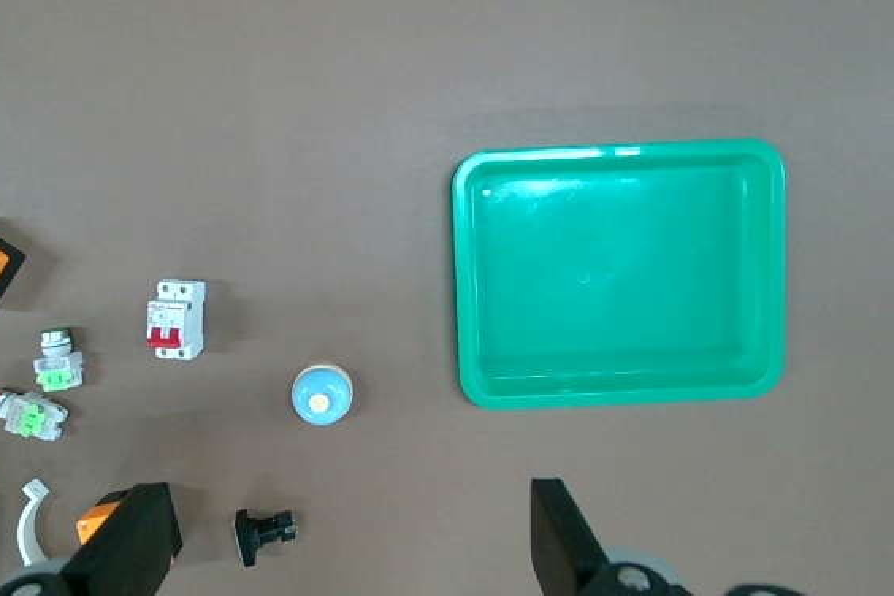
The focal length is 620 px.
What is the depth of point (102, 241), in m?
0.649
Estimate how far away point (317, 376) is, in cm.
63.1
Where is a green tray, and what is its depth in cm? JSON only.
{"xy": [620, 267], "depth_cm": 64.4}
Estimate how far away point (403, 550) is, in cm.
67.4
